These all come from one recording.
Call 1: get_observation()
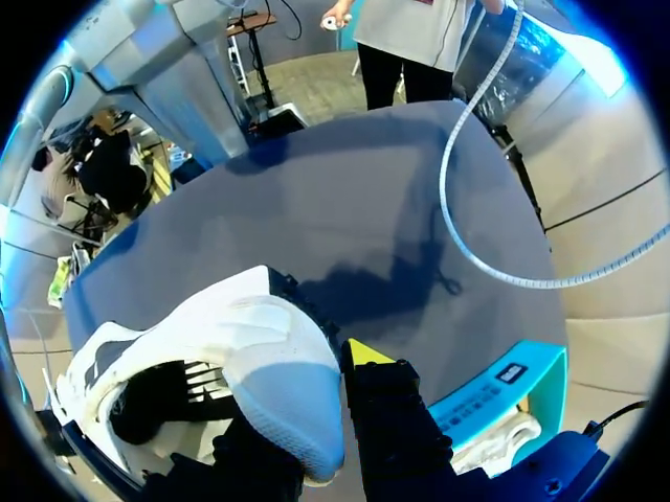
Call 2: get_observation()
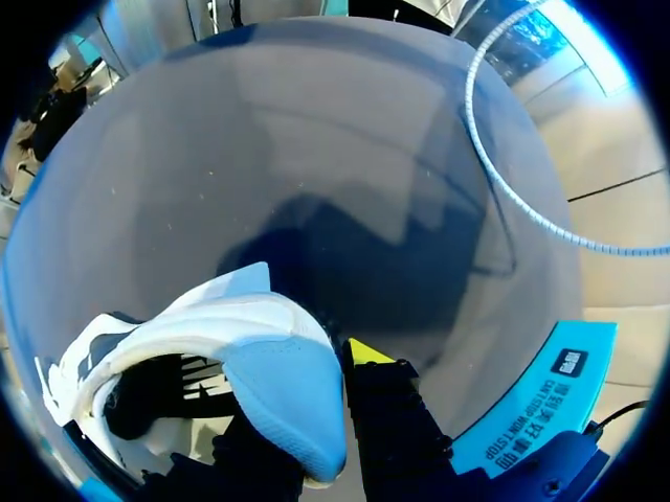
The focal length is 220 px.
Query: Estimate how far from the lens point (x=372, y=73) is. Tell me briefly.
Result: From the lens, point (x=372, y=73) is about 192 millimetres away.
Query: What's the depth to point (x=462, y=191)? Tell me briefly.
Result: The camera is separated from point (x=462, y=191) by 193 millimetres.
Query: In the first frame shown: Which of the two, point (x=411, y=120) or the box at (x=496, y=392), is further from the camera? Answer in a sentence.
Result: Measured from the camera, the farther of point (x=411, y=120) and the box at (x=496, y=392) is point (x=411, y=120).
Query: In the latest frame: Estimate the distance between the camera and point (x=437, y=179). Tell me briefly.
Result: From the lens, point (x=437, y=179) is about 188 millimetres away.
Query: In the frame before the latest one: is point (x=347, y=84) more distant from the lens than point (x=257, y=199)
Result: yep
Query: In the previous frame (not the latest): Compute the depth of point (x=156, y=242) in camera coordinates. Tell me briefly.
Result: Point (x=156, y=242) sits 390 millimetres from the camera.
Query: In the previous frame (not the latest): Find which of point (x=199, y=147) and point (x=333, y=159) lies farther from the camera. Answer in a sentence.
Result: Between point (x=199, y=147) and point (x=333, y=159), the one lying at greater depth is point (x=199, y=147).
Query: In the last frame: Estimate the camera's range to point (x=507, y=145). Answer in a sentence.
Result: Relative to the camera, point (x=507, y=145) sits at a depth of 229 millimetres.
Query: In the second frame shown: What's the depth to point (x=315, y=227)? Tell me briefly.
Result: The scene depth at point (x=315, y=227) is 161 millimetres.
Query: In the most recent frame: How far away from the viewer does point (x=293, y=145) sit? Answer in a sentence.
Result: The estimated depth of point (x=293, y=145) from the camera is 165 millimetres.
